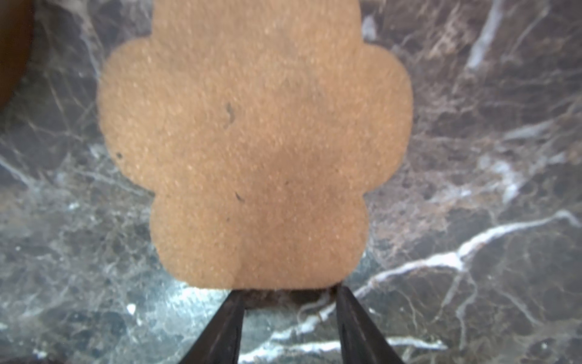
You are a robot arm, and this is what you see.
viewer distance to the tan paw-shaped coaster at [255, 112] (cm) = 7.9
shift to point the fingers at the tan paw-shaped coaster at [255, 112] (cm; positive means right and up) = -1.2, 7.4
